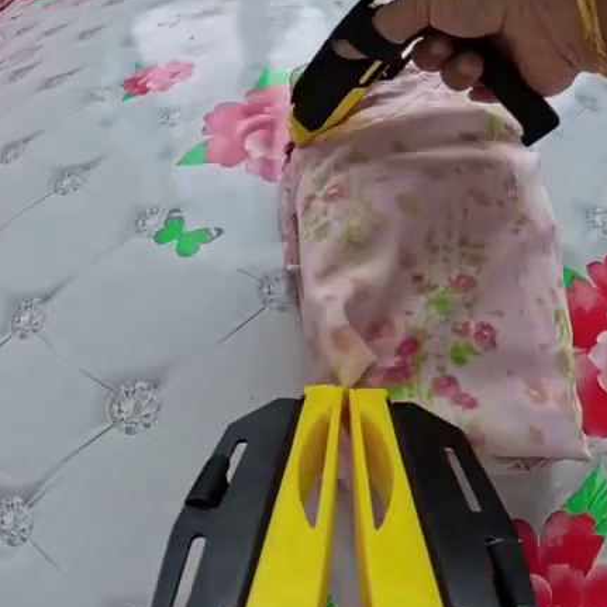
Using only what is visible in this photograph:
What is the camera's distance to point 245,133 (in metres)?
0.347

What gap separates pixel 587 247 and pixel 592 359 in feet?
0.349

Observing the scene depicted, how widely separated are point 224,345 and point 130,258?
0.347ft

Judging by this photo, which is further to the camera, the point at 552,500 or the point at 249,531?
the point at 552,500

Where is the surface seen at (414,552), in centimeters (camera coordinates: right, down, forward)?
(2.1, 4.7, 6.3)

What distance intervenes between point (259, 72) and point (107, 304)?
11.67 inches

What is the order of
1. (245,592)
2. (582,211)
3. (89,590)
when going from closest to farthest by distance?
1. (245,592)
2. (89,590)
3. (582,211)

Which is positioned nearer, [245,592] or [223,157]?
[245,592]

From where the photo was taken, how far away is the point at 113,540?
18.9 cm

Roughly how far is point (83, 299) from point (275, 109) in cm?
24.0

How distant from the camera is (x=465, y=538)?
64 mm

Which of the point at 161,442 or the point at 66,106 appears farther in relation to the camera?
the point at 66,106

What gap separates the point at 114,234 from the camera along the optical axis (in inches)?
11.59

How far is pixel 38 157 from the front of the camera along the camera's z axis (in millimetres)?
360

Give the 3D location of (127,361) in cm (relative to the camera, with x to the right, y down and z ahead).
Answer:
(-11.4, 3.3, 24.2)

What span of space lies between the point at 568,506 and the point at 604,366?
0.107 metres

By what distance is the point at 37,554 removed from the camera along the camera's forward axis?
18.4 centimetres

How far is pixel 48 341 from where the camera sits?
251 millimetres

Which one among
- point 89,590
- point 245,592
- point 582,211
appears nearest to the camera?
point 245,592

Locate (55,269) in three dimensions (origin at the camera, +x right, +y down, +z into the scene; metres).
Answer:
(-0.192, -0.034, 0.281)

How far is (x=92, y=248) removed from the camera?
0.948ft

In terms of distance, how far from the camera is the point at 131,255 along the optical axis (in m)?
0.283

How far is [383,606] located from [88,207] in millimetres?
351
